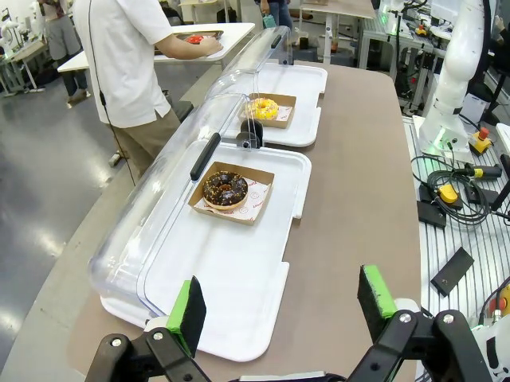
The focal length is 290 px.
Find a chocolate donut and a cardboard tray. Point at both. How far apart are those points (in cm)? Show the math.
Chocolate donut: pixel (225, 189), depth ~ 57.8 cm
Cardboard tray: pixel (257, 175), depth ~ 61.3 cm
Difference across the image ~ 7.1 cm
Depth difference = 61.3 - 57.8 = 3.5 cm
Straight-line distance = sqrt(difference across the image**2 + depth difference**2) = sqrt(7.1**2 + 3.5**2) = 7.9 cm
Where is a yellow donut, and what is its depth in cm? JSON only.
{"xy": [264, 107], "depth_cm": 78.1}
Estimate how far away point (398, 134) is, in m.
0.729
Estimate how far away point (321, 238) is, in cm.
53.3
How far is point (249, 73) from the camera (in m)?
0.594
